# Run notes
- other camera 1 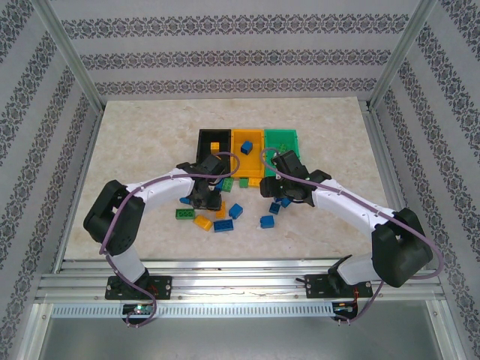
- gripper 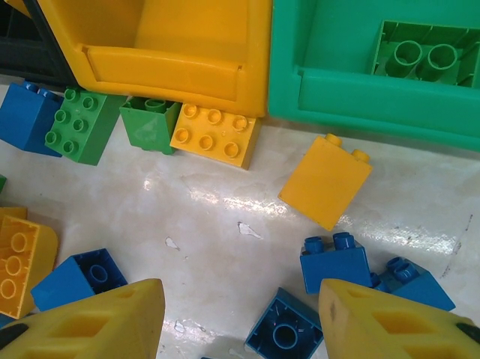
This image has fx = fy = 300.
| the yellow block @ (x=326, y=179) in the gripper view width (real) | 3.1 cm |
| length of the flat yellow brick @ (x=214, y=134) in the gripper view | 4.8 cm |
